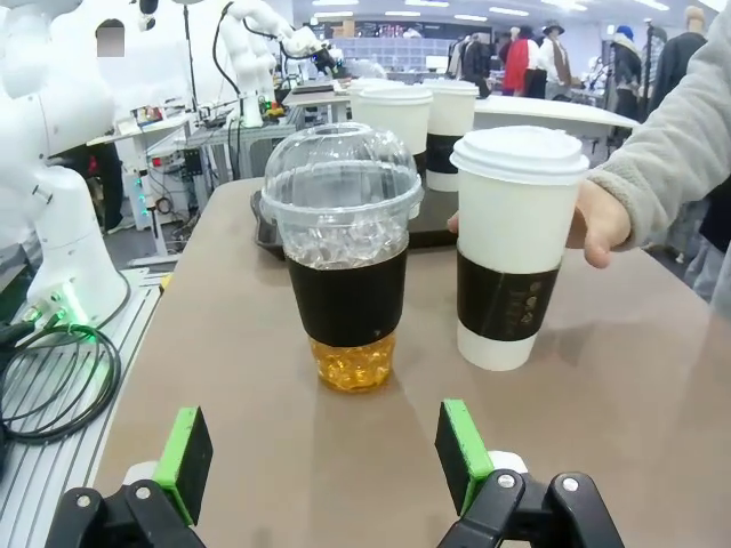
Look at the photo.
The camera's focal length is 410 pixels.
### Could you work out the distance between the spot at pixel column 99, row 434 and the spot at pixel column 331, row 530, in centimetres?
38.3 centimetres

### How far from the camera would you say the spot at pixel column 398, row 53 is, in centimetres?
578.6 centimetres

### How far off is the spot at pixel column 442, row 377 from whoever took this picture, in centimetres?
30.2 centimetres

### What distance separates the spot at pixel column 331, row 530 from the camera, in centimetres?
20.0 centimetres

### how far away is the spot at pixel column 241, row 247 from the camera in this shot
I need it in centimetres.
50.1 centimetres

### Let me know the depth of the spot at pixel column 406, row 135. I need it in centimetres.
47.6 centimetres

